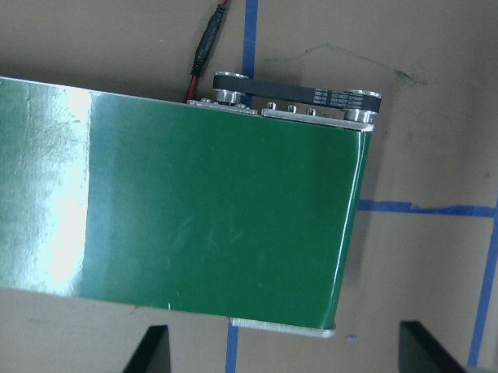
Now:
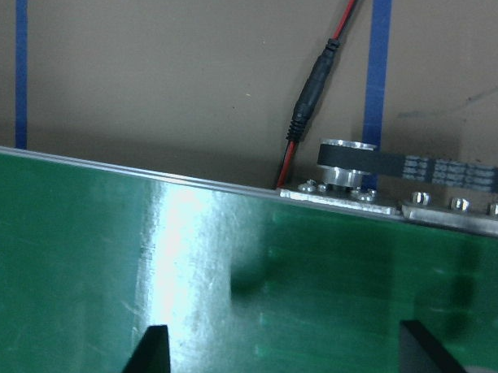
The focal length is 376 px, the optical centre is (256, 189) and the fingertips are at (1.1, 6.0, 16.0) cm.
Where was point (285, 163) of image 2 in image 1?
[190, 90]
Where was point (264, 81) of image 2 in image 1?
[173, 31]
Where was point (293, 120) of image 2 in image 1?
[195, 60]
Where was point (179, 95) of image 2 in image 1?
[106, 38]
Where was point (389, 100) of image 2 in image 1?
[258, 49]
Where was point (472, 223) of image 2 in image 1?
[297, 117]
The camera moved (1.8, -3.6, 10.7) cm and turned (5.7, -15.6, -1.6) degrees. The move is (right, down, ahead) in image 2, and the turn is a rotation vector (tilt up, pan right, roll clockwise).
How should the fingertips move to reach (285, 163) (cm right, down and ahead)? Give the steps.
Same point in image 1: (190, 90)
Lens distortion: small
Corrected for the turn = (190, 90) rotated by (-5.7, 15.6, 1.6) degrees = (296, 130)
Disparity in y = 130 - 163 = -33 px
Pixels from centre = 130 - 189 = -59 px
Depth = (focal length × move down - pixels from centre × move ahead) / disparity = (376 × (-3.6) - (-59) × 10.7) / (-33) = (-1353.6 - (-631.3)) / (-33) = -722.3 / (-33) = 21.9 cm
Right of the camera = (x - centre x) × depth / focal length = (285 - 256) × 21.9 / 376 = 1.7 cm
Down from the camera = (y - centre y) × depth / focal length = (163 - 189) × 21.9 / 376 = -1.5 cm
From the fingertips = (right, down, depth) - fingertips = (1.7, -1.5, 21.9) - (1.1, 6.0, 16.0) = (0.6, -7.5, 5.9) cm
Would the fingertips close on that exact spot? no
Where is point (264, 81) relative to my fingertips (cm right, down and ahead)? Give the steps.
Same point in image 1: (173, 31)
Lens distortion: small
Corrected for the turn = (173, 31) rotated by (-5.7, 15.6, 1.6) degrees = (282, 75)
Disparity in x = 282 - 264 = 18 px
Pixels from centre = 282 - 256 = 26 px
Depth = (focal length × move right - pixels from centre × move ahead) / disparity = (376 × 1.8 - 26 × 10.7) / 18 = (676.8 - 278.2) / 18 = 398.6 / 18 = 22.1 cm
Right of the camera = (x - centre x) × depth / focal length = (264 - 256) × 22.1 / 376 = 0.5 cm
Down from the camera = (y - centre y) × depth / focal length = (81 - 189) × 22.1 / 376 = -6.3 cm
From the fingertips = (right, down, depth) - fingertips = (0.5, -6.3, 22.1) - (1.1, 6.0, 16.0) = (-0.6, -12.3, 6.1) cm
Would the fingertips close on that exact spot? no
